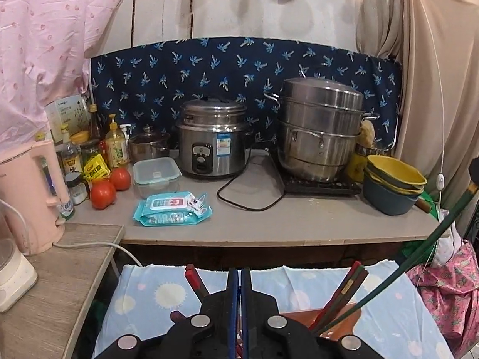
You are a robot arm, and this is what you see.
To reach the rice cooker, the blue dotted cloth at (411, 337) would have to move horizontally in the image, toward the left.
toward the rice cooker, the camera-relative depth direction for the blue dotted cloth at (411, 337): farther
the on-screen vertical direction for getting the rice cooker to the blue dotted cloth at (411, 337) is down
